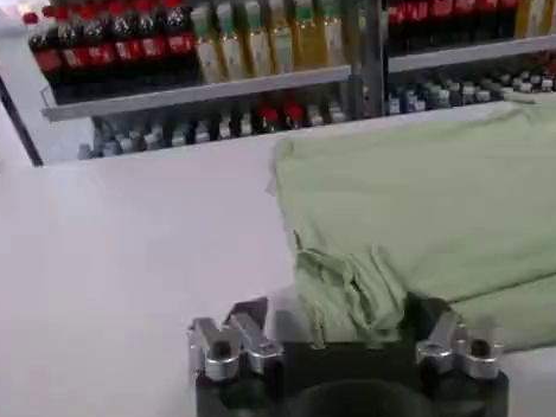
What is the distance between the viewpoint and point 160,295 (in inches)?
10.73

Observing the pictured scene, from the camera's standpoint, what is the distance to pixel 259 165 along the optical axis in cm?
43.5

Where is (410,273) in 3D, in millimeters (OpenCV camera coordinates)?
(88, 43, 251)

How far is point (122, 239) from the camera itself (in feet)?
1.126

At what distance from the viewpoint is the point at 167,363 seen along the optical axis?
8.75 inches

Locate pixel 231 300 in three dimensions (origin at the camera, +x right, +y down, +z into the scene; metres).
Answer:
(-0.029, 0.060, 0.257)

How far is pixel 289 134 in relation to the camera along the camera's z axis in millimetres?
504

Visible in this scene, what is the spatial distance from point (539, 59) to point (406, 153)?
1308 millimetres

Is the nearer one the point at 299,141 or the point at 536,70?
the point at 299,141

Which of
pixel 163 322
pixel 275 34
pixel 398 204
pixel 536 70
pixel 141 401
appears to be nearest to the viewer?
pixel 141 401

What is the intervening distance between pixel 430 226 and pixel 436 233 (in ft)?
0.034

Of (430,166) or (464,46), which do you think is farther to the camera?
(464,46)

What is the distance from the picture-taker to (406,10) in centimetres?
109.6

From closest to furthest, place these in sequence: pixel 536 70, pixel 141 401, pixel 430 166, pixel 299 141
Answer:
pixel 141 401, pixel 430 166, pixel 299 141, pixel 536 70

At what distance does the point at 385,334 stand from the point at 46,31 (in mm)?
1229

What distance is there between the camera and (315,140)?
474 mm

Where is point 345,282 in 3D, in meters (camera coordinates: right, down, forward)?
(0.044, 0.048, 0.250)

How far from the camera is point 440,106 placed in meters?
1.212

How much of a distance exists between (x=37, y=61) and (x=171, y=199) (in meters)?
0.992

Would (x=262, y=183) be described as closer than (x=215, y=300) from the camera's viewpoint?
No

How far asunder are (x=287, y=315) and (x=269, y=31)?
3.462 feet

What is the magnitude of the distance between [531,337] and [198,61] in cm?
113.9

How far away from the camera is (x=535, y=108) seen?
45.1 cm
